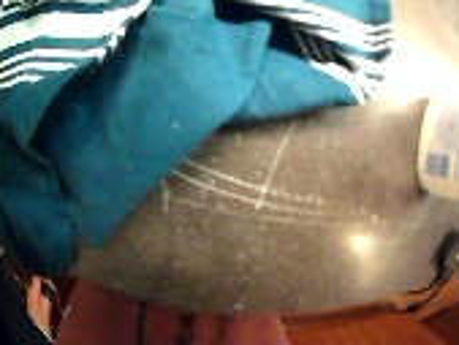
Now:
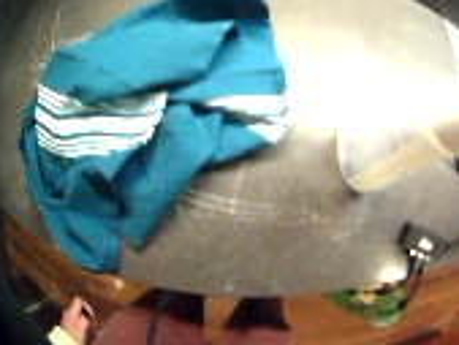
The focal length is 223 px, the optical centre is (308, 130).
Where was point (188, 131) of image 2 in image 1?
[202, 47]
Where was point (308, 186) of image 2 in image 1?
[376, 175]
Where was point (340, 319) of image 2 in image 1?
hidden
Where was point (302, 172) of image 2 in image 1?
[374, 155]
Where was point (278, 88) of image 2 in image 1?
[373, 14]
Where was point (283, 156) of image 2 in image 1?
[355, 127]
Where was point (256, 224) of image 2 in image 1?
[294, 225]
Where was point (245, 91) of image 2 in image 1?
out of view
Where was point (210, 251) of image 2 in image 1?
[213, 260]
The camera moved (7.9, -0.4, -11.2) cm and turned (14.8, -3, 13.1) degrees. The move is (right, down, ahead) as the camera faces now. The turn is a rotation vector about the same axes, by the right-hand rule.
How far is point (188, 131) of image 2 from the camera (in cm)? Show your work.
Match in image 1: (202, 47)
Lens distortion: too large to triangulate
Estimated depth: about 22.1 cm
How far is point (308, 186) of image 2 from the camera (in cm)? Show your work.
Match in image 1: (376, 175)
Lens distortion: small
Corrected for the turn = (376, 175) rotated by (-14.8, 3, -13.1) degrees = (412, 220)
Disparity in x = 412 - 308 = 104 px
Pixels from centre = 412 - 308 = 104 px
Depth = (focal length * move right - pixels from centre * move ahead) / disparity = (223 * 7.9 - 104 * (-11.2)) / 104 = (1761.7 - (-1164.8)) / 104 = 2926.5 / 104 = 28.1 cm
